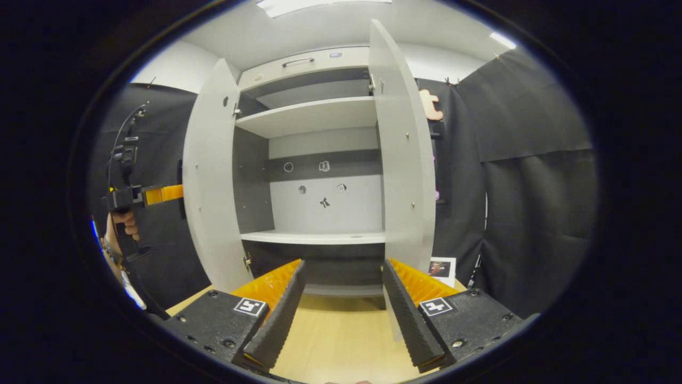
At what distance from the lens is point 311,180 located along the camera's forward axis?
66.0cm

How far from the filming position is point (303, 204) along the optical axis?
0.673m

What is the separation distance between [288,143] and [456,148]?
933 millimetres

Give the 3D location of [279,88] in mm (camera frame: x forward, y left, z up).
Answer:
(467, 225, 434)

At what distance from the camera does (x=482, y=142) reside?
0.723 metres

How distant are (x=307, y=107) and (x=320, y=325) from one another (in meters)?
0.869

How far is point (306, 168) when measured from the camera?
0.656m

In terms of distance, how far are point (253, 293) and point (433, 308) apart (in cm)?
11.1

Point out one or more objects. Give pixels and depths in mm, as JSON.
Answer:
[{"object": "white inner shelves", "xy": [314, 114], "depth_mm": 476}]

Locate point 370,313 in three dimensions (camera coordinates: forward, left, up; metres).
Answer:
(0.536, -0.112, -0.540)

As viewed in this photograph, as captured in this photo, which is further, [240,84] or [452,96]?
[452,96]

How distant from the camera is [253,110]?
19.77 inches

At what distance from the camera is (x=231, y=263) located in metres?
0.410

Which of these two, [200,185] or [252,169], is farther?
[252,169]

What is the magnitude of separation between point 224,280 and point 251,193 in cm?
35.2

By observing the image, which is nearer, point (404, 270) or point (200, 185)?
point (404, 270)

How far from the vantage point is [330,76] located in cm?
43.4

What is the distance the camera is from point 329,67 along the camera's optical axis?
1.279 ft
